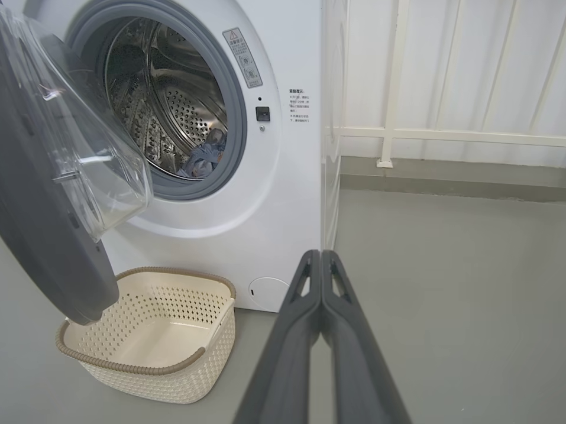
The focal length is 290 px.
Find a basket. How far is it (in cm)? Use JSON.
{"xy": [152, 350], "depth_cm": 58.5}
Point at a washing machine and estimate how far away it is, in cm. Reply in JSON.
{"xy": [158, 100], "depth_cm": 72.4}
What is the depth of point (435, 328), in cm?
61.3
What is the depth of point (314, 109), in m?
0.41
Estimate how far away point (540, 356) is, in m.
0.55
